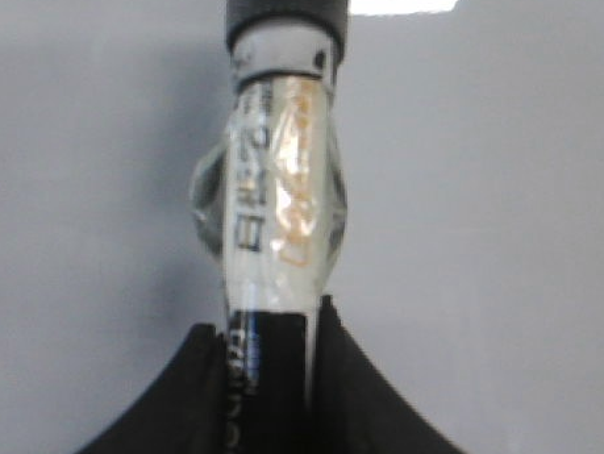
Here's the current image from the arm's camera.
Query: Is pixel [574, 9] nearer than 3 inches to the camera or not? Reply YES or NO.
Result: NO
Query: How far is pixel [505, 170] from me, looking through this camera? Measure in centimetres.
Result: 18.2 centimetres.
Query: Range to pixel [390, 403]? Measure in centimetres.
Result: The camera is 9.2 centimetres from pixel [390, 403].
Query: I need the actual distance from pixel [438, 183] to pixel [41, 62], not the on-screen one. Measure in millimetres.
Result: Straight line: 108 millimetres.
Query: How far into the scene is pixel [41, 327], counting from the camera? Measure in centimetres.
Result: It's about 17.1 centimetres away.
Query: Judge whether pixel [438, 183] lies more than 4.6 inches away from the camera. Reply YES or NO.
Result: YES
